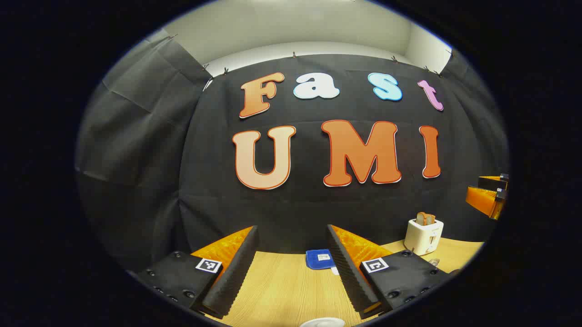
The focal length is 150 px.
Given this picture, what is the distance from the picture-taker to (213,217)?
0.618 meters

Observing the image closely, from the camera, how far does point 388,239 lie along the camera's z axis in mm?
526

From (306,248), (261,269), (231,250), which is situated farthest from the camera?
(306,248)

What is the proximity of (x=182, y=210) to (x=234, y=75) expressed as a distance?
0.977 meters

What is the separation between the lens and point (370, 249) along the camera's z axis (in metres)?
0.084

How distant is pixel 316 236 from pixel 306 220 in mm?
112

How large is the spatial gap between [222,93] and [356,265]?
0.959m

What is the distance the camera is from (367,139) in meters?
0.582

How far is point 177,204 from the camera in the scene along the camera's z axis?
58.6cm

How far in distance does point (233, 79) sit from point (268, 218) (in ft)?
3.037

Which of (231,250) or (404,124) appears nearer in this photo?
(231,250)

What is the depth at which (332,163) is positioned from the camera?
59.3 cm

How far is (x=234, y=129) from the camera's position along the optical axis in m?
0.667

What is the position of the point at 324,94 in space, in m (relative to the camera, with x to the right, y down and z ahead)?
(0.160, -0.397, 0.615)

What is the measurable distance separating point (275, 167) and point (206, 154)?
14.64 inches

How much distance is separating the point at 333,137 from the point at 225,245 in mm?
591

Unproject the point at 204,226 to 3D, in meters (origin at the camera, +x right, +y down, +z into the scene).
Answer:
(-0.459, 0.359, 0.609)

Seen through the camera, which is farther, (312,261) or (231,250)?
(312,261)

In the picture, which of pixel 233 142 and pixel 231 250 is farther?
pixel 233 142

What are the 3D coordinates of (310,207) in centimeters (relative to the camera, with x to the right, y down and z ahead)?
(8.2, 19.9, 60.0)

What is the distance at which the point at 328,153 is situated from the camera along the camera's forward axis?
0.604 m

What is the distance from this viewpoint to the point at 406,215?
50.0 centimetres

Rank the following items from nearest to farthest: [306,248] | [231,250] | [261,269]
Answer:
1. [231,250]
2. [261,269]
3. [306,248]
